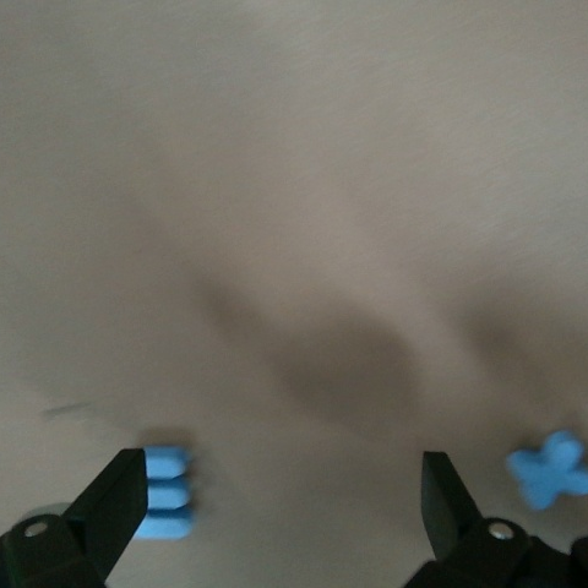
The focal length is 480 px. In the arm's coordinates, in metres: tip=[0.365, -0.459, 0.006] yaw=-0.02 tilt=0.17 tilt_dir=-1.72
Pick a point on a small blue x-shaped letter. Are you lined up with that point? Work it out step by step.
Small blue x-shaped letter: pixel (548, 472)
Where the gripper would land: (287, 454)
Gap right in the image ~ 0.096 m
Gap up in the image ~ -0.004 m
Image right, in the arm's axes = (cos(yaw), sin(yaw)) = (cos(-0.02), sin(-0.02)) = (1.000, -0.020)
Image up, in the arm's axes = (-sin(yaw), cos(yaw)) = (0.020, 1.000)
Move = gap right * image right + gap up * image up = 0.096 * (1.000, -0.020) + (-0.004) * (0.020, 1.000) = (0.096, -0.006) m
Target = tip + move = (0.365, -0.459) + (0.096, -0.006) = (0.461, -0.465) m
Distance to move = sqrt(0.096**2 + (-0.006)**2) = 0.096 m
Lined up (within 0.02 m)? 0.096 >= 0.02, so no
